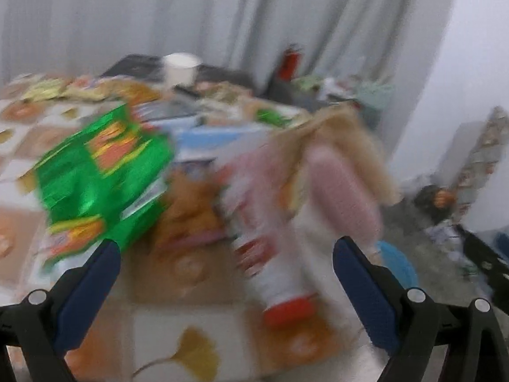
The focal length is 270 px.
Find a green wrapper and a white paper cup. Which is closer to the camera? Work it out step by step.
Green wrapper: at (105, 172), depth ≈ 26.5 cm
White paper cup: at (181, 66), depth ≈ 52.4 cm
Depths: 26.5 < 52.4
Closer to the camera: green wrapper
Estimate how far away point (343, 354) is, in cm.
21.0
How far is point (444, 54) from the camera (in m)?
0.962
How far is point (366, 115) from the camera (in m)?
1.233
